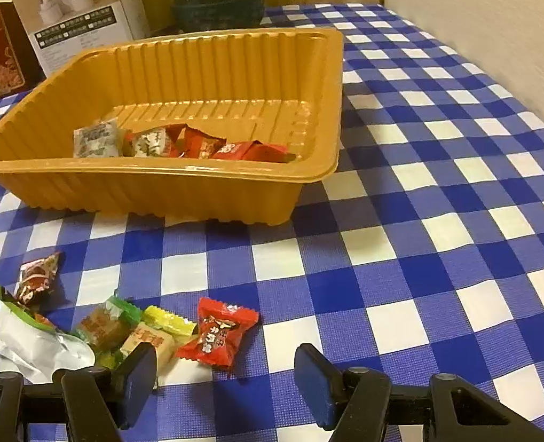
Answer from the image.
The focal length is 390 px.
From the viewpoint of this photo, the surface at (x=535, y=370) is 16.7 centimetres away.
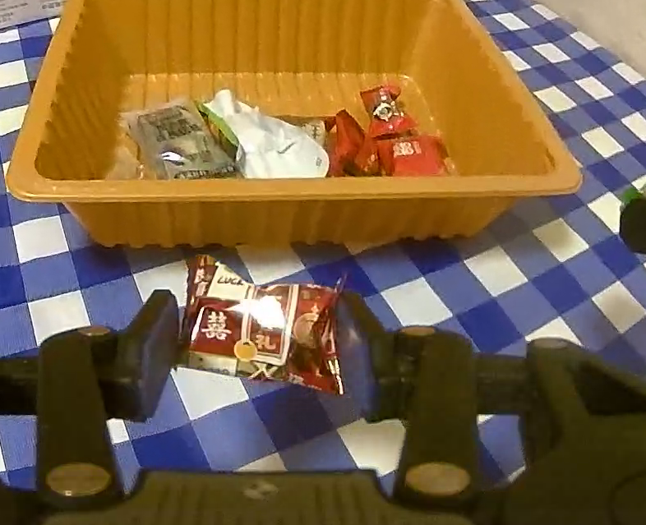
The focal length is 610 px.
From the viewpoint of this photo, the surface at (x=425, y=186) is 27.2 centimetres away.
